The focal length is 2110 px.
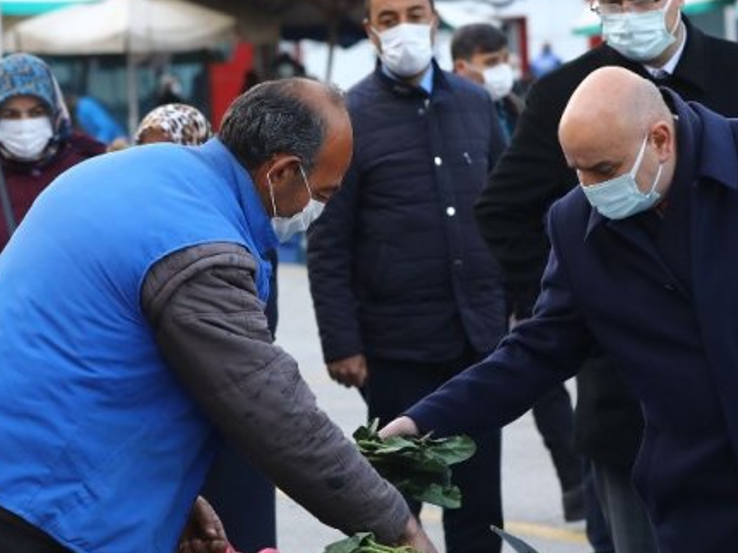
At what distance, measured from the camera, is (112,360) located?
371cm

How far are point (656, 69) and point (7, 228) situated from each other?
2.51 m

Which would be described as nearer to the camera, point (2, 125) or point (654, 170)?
point (654, 170)

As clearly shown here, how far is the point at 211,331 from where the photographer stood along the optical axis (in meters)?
3.63

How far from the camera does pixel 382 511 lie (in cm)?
387

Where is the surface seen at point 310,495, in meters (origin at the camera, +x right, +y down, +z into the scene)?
(-0.10, 0.39, 3.79)

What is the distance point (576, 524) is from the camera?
893cm

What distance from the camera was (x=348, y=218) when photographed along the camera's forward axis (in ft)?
22.2

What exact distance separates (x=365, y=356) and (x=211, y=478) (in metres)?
0.89

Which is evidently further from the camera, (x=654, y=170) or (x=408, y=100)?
(x=408, y=100)

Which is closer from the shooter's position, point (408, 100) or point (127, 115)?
point (408, 100)

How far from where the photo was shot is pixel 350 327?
22.0ft

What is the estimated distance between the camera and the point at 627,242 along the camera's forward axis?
4466 mm

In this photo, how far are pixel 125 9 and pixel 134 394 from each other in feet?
55.2

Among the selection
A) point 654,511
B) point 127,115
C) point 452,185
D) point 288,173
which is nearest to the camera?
point 288,173

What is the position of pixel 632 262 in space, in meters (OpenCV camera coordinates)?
(0.56, -0.03, 4.48)

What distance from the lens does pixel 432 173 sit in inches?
267

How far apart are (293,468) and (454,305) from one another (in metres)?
3.05

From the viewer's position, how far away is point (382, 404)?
6.85 metres

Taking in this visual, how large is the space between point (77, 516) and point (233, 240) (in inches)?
22.0

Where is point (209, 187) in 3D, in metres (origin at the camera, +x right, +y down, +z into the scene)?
(-0.29, -0.16, 3.79)

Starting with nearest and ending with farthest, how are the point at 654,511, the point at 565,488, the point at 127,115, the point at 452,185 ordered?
1. the point at 654,511
2. the point at 452,185
3. the point at 565,488
4. the point at 127,115

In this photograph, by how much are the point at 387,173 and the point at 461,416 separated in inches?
86.3
